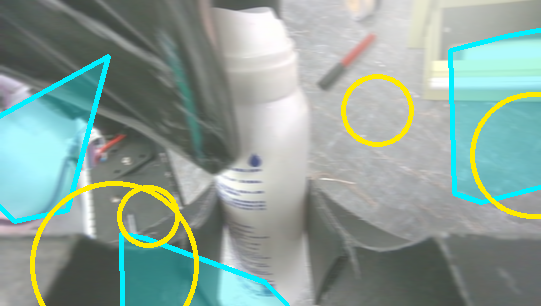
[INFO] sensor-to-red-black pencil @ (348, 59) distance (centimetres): 34
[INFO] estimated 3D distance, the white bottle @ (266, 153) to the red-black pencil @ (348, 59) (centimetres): 29
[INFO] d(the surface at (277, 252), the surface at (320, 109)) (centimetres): 24
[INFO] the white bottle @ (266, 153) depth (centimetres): 10
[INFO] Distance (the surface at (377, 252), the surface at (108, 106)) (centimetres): 7
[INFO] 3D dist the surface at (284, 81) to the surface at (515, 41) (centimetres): 27
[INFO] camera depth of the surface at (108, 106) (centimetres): 7
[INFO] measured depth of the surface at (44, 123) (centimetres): 50
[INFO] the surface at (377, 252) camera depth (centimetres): 5
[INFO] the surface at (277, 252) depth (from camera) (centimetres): 13
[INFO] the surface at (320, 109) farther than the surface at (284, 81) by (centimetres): 24
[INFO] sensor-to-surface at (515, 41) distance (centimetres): 24
